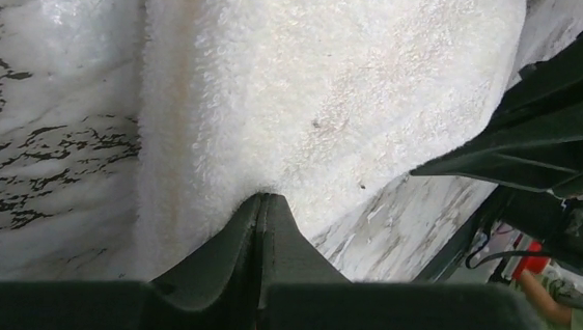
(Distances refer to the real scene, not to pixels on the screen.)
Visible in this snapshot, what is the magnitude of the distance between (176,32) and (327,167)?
0.081 m

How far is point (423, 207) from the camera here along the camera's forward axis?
340 mm

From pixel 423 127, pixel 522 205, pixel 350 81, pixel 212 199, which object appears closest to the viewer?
pixel 212 199

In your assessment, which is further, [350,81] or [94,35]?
[350,81]

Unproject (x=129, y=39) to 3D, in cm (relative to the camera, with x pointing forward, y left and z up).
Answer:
(9.1, 3.4, 2.6)

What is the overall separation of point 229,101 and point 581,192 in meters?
0.204

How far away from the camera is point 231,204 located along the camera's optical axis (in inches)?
4.97

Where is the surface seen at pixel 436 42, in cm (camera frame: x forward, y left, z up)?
(16.4, -5.3, 4.5)

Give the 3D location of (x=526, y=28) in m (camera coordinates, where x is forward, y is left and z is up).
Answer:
(0.317, -0.167, 0.097)

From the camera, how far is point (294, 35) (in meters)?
0.120

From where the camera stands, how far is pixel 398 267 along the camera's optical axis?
372 mm

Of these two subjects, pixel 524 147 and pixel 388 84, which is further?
pixel 524 147

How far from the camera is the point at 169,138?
0.105 m

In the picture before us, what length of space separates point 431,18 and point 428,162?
0.080 meters

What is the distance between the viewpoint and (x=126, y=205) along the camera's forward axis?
0.114 m

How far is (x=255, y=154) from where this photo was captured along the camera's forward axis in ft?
0.421

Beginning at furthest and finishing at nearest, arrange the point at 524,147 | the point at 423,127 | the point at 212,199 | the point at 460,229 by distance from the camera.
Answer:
the point at 460,229 → the point at 524,147 → the point at 423,127 → the point at 212,199

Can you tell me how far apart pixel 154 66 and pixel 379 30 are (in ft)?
0.256

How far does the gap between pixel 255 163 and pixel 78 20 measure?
0.063 meters

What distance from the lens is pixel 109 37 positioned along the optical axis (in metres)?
0.088

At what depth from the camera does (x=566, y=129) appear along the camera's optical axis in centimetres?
19.1

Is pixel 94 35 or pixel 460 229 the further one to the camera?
pixel 460 229
